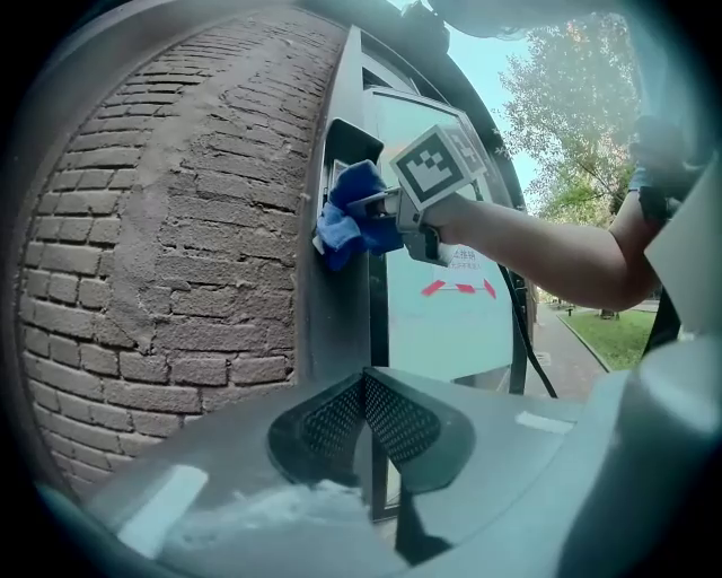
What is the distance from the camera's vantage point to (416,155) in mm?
142

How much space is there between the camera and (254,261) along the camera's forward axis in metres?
0.327

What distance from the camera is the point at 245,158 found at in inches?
12.59

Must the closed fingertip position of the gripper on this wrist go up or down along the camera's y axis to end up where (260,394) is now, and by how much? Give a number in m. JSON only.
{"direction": "down", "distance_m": 0.180}

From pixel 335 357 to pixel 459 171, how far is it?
0.316 metres

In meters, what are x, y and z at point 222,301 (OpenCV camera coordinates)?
(-0.277, 0.034, 0.280)

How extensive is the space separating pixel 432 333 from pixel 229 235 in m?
0.670

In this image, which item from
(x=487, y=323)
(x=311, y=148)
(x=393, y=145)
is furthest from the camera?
(x=393, y=145)

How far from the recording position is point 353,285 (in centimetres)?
32.8

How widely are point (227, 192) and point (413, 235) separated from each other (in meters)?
0.407

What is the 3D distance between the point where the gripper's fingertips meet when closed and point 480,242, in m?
0.178

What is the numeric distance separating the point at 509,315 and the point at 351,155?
2.926ft

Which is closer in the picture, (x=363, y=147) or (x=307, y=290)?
(x=307, y=290)

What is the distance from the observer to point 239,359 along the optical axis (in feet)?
0.930

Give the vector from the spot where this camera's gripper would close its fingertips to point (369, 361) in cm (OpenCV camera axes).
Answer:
(0.5, 10.1, 21.2)

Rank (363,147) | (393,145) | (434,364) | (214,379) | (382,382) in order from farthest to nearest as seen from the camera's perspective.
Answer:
(393,145)
(434,364)
(363,147)
(214,379)
(382,382)

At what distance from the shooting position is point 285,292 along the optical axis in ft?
1.182

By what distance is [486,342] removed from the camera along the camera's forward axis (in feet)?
2.015

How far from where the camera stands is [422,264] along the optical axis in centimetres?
61.3

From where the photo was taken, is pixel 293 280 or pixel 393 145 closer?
pixel 293 280

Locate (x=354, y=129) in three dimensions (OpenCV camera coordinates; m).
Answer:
(-0.017, -0.324, 0.281)

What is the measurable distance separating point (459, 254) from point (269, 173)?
0.721m

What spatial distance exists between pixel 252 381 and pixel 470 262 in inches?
32.74

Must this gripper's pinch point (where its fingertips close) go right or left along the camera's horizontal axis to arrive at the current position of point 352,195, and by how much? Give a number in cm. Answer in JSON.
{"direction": "left", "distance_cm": 2.4}

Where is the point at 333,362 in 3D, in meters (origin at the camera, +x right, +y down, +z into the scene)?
(-0.052, 0.138, 0.282)

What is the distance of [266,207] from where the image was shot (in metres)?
0.351

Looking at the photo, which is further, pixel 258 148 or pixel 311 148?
pixel 311 148
